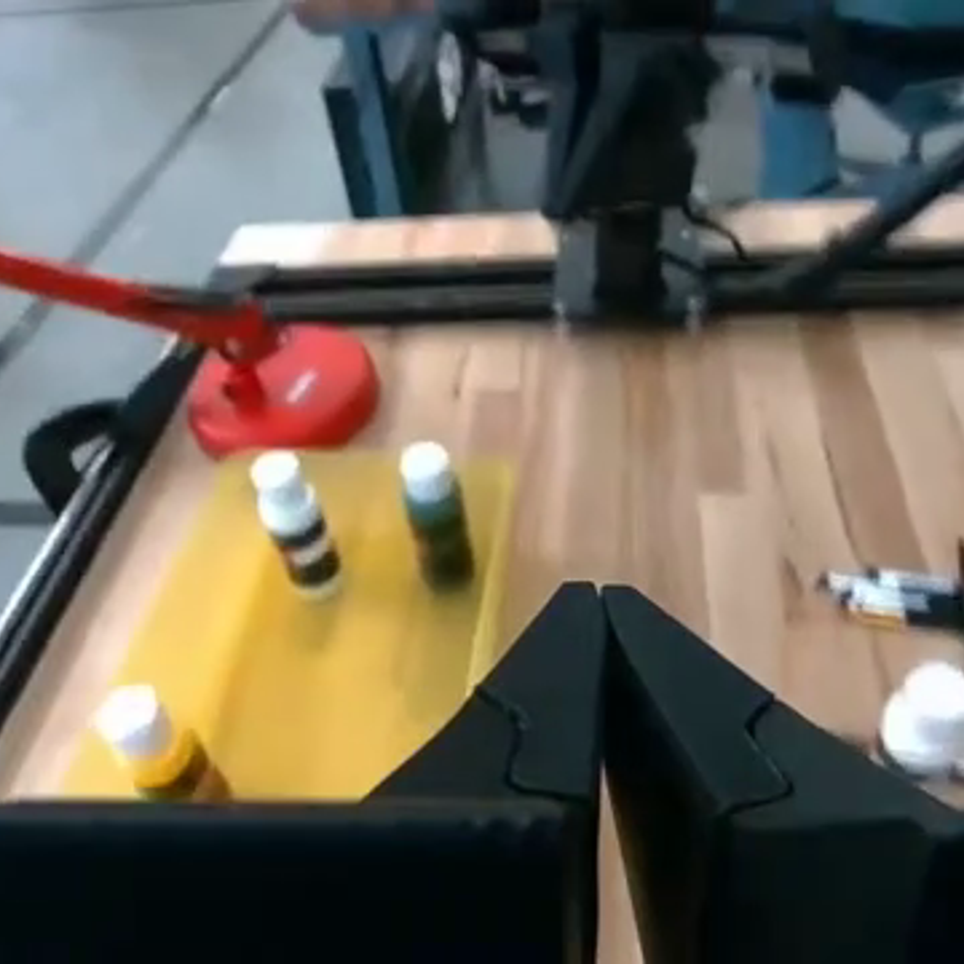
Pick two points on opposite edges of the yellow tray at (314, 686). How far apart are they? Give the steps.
Actual size ~ 18.9 cm
Edge pixels: (150, 613), (495, 638)
Apparent size = sqrt((495 - 150)**2 + (638 - 613)**2) = 346 px
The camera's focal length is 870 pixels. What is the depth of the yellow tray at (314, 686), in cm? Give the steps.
Distance from the camera = focal length * actual size / apparent size = 870 * 18.9 / 346 = 47.5 cm
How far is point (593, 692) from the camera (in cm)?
7.6
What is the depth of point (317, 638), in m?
0.526
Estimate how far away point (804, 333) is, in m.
0.695
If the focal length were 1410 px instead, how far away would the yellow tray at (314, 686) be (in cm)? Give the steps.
Distance from the camera = focal length * actual size / apparent size = 1410 * 18.9 / 346 = 77.0 cm
